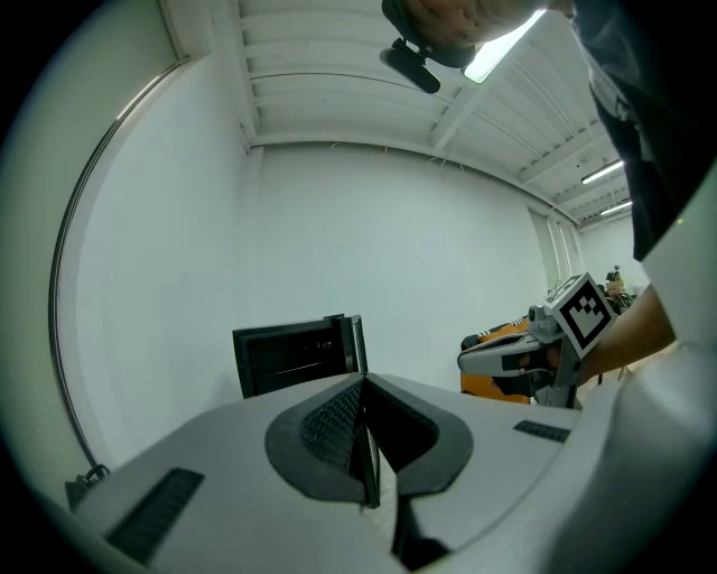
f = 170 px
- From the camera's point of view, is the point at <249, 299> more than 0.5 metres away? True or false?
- True.
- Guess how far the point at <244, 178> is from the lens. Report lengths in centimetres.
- Looks like 120.4 centimetres.
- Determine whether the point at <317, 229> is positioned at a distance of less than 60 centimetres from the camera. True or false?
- False.
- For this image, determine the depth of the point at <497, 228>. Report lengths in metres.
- Estimated at 1.806 metres.
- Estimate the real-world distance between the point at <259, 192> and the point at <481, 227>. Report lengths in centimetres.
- Around 242.0 centimetres.
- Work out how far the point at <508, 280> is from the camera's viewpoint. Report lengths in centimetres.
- I'd estimate 172.7 centimetres.
